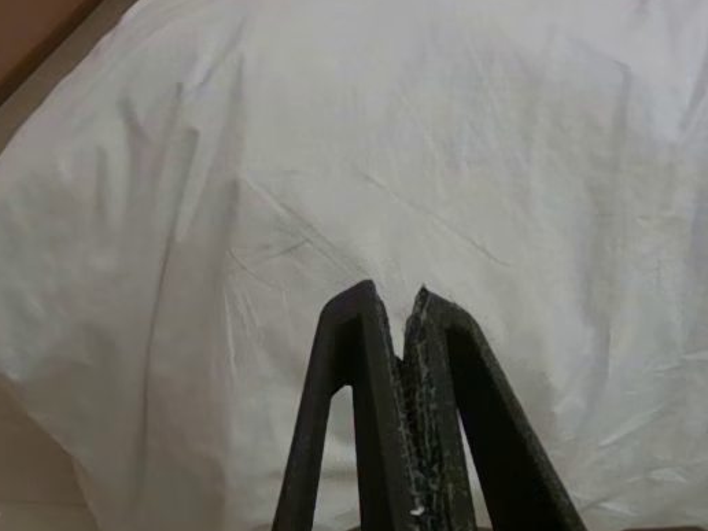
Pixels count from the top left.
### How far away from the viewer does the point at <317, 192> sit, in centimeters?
It's about 63.5 cm away.

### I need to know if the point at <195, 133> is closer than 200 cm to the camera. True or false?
True.

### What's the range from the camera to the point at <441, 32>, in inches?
Looks like 26.2 in.

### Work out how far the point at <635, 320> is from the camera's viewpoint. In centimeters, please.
The depth is 62.7 cm.

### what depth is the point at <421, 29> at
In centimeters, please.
Roughly 66.8 cm.

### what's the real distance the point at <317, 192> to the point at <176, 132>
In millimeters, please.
Roughly 117 mm.

